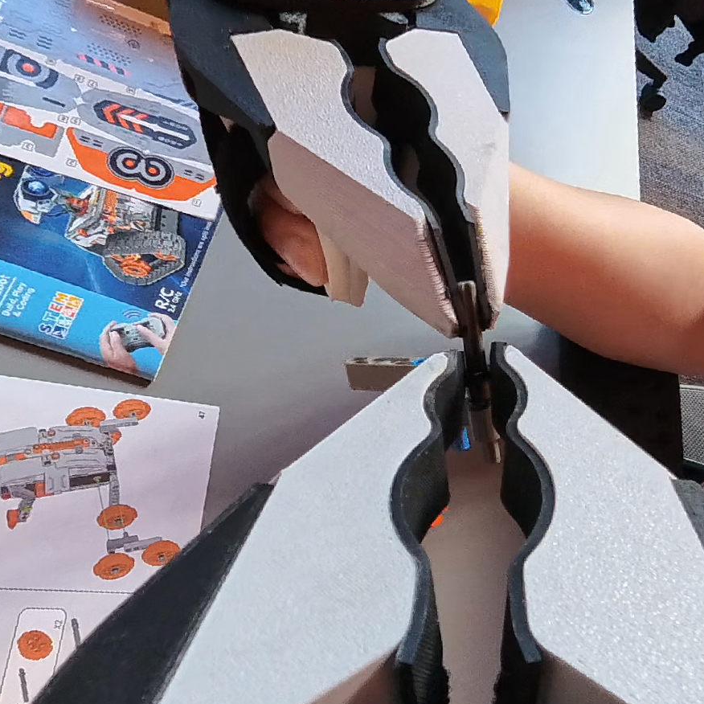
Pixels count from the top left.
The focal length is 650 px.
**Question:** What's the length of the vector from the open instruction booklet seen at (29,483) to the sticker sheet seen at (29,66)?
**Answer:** 239 millimeters

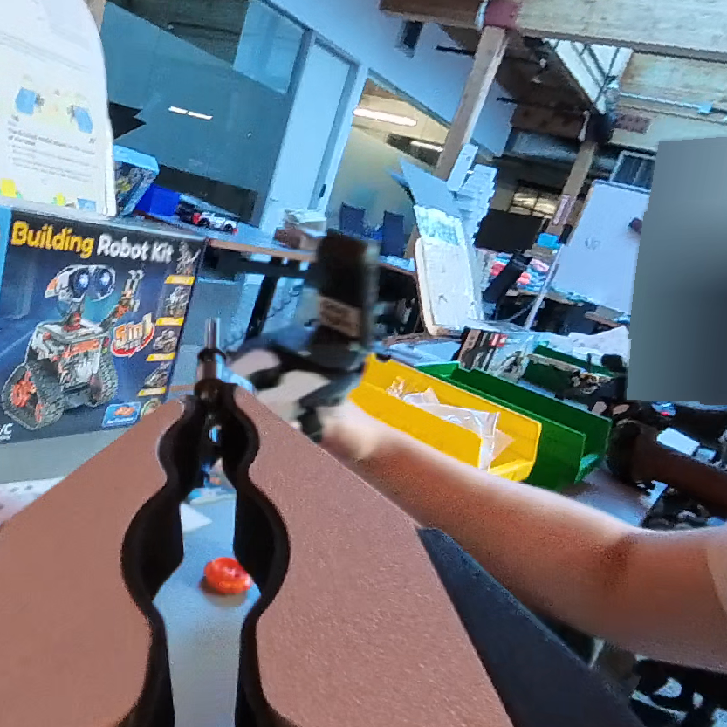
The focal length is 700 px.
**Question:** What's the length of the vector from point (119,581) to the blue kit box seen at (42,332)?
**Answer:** 610 millimeters

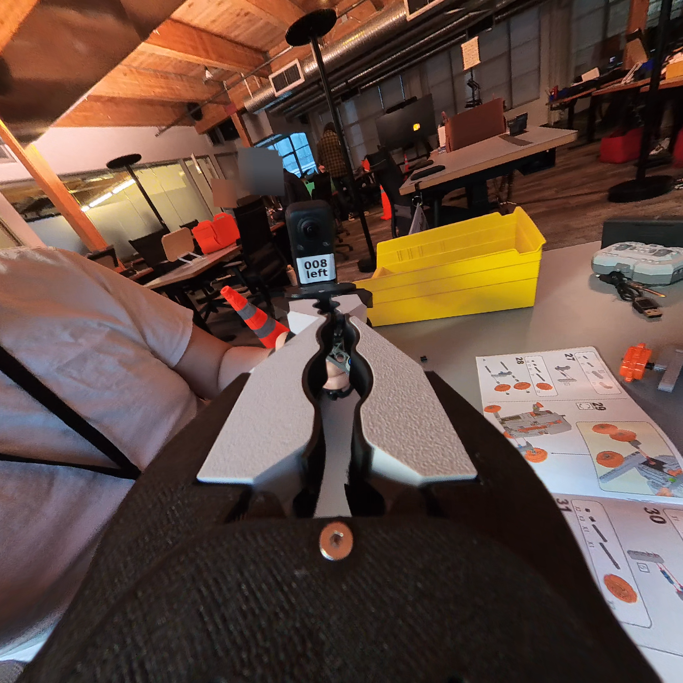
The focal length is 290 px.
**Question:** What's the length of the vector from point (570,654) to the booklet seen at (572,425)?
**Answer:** 279 millimeters

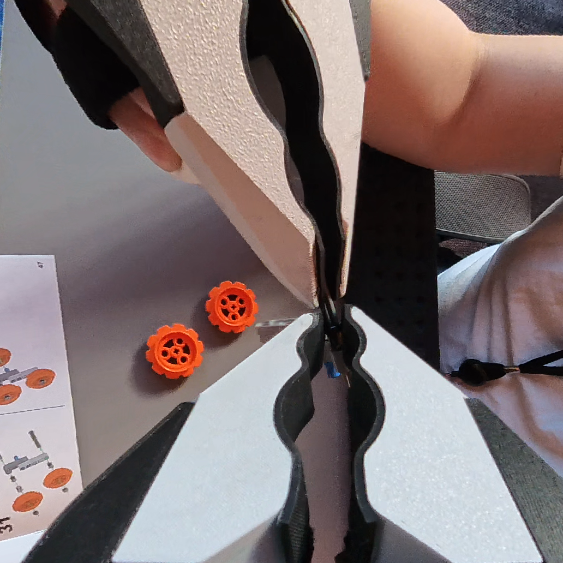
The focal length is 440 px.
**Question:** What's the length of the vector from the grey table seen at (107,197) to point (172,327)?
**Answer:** 100 millimeters

